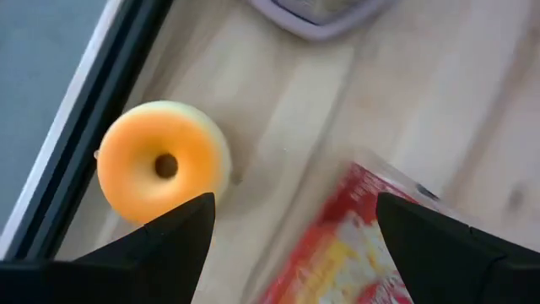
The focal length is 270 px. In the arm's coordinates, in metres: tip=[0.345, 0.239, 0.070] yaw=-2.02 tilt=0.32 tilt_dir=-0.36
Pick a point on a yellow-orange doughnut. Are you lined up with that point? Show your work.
Yellow-orange doughnut: at (162, 160)
Spot straight below the gripper: (291, 178)
Offset right in the image ≈ -0.085 m
Offset up in the image ≈ 0.012 m
Image right, in the arm's axes = (cos(yaw), sin(yaw)) = (cos(-2.02), sin(-2.02)) = (-0.434, -0.901)
Image up, in the arm's axes = (-sin(yaw), cos(yaw)) = (0.901, -0.434)
Move = offset right × image right + offset up × image up = -0.085 × (-0.434, -0.901) + 0.012 × (0.901, -0.434) = (0.048, 0.071) m
Target = tip + move = (0.345, 0.239) + (0.048, 0.071) = (0.393, 0.310) m
Distance to move = √(0.048² + 0.071²) = 0.086 m
Lined up (within 0.02 m)? 0.086 ≥ 0.02, so no
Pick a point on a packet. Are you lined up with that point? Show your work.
Packet: at (353, 245)
Spot straight below the gripper: (291, 178)
Offset right in the image ≈ 0.040 m
Offset up in the image ≈ -0.044 m
Image right, in the arm's axes = (cos(yaw), sin(yaw)) = (cos(-2.02), sin(-2.02)) = (-0.434, -0.901)
Image up, in the arm's axes = (-sin(yaw), cos(yaw)) = (0.901, -0.434)
Move = offset right × image right + offset up × image up = 0.040 × (-0.434, -0.901) + (-0.044) × (0.901, -0.434) = (-0.057, -0.017) m
Target = tip + move = (0.345, 0.239) + (-0.057, -0.017) = (0.288, 0.222) m
Distance to move = √((-0.057)² + (-0.017)²) = 0.059 m
Lined up (within 0.02 m)? 0.059 ≥ 0.02, so no
